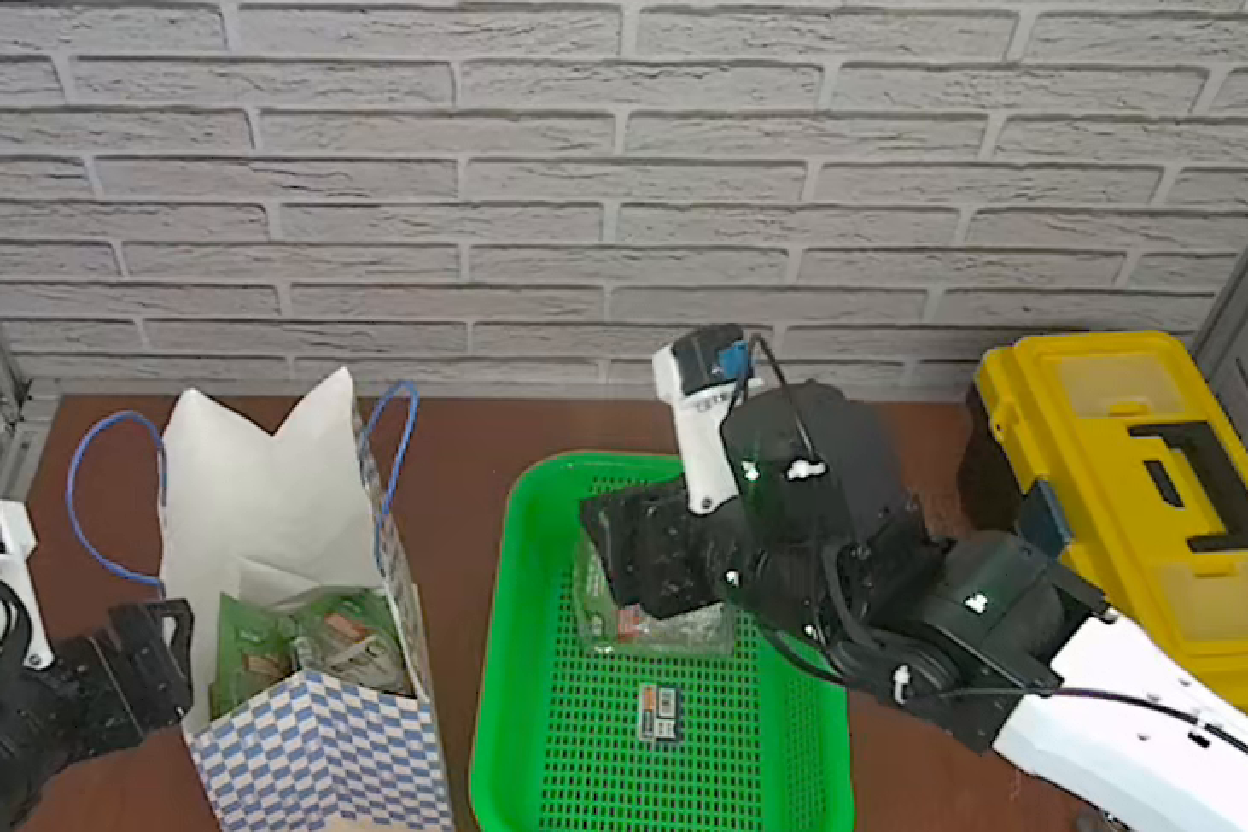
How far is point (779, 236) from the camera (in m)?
1.12
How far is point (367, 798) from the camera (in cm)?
80.8
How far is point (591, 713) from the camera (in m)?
1.00
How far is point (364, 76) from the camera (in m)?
1.01
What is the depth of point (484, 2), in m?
0.96
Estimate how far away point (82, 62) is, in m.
1.00
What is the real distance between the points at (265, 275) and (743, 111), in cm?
46.0
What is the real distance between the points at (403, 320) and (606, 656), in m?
0.40
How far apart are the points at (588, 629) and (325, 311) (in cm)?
40.9
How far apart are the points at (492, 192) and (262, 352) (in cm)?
29.6
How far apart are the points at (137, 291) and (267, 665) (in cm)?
43.9
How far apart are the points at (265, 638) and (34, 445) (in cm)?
40.8
